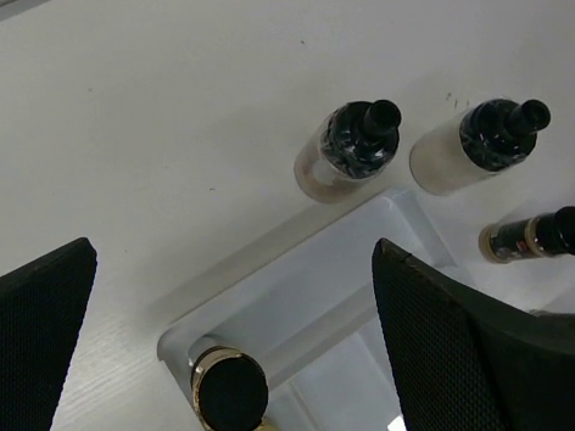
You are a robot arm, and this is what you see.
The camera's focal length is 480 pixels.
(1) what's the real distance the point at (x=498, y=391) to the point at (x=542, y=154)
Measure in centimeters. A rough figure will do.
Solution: 53 centimeters
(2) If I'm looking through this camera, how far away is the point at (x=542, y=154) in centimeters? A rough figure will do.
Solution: 54 centimeters
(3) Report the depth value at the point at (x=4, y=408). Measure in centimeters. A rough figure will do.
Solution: 9 centimeters
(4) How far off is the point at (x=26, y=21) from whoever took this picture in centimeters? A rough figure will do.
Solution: 43 centimeters
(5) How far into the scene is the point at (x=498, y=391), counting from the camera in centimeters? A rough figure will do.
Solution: 7 centimeters
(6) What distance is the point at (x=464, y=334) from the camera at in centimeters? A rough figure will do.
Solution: 9 centimeters
